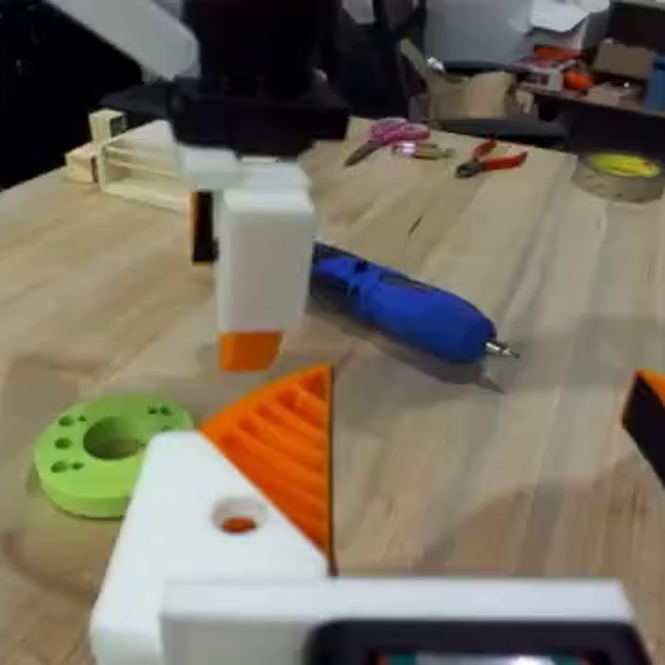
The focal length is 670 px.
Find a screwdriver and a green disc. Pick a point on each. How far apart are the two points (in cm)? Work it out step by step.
Screwdriver: pixel (411, 311), depth ≈ 48.3 cm
Green disc: pixel (91, 446), depth ≈ 38.7 cm
Gap in the image plane ≈ 21.3 cm
Depth gap = 48.3 - 38.7 = 9.6 cm
Total distance = √(gap in the image plane² + depth gap²) = √(21.3² + 9.6²) = 23.4 cm
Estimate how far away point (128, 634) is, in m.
0.113
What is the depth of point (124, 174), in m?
0.727
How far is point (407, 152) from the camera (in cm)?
87.6
